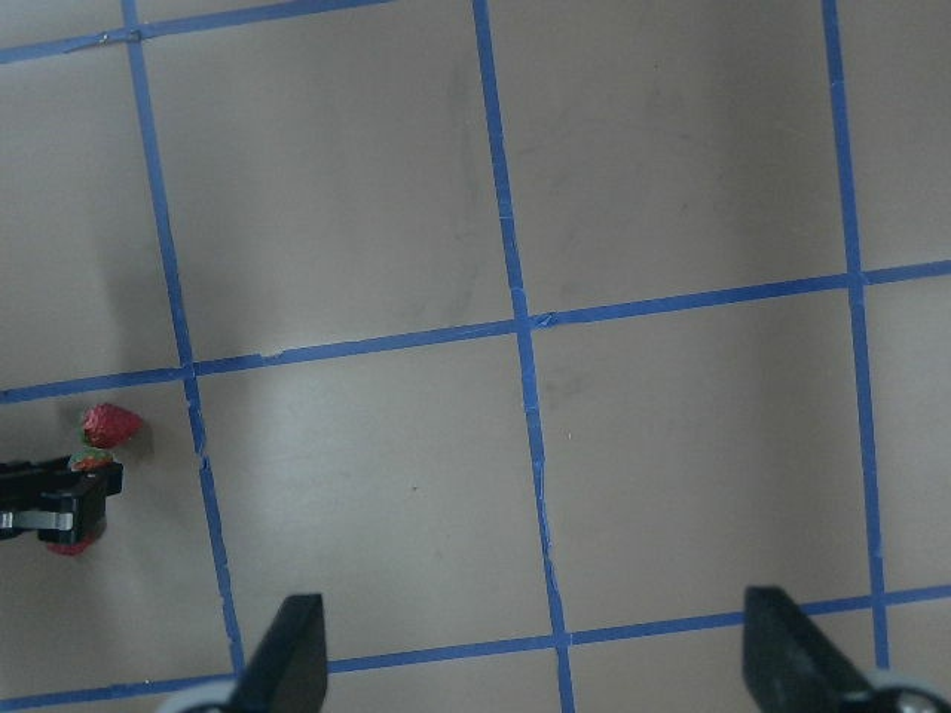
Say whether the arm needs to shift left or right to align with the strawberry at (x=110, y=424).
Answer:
From what I can see, left.
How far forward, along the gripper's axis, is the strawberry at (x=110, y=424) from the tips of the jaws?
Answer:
Estimated 12.5 in.
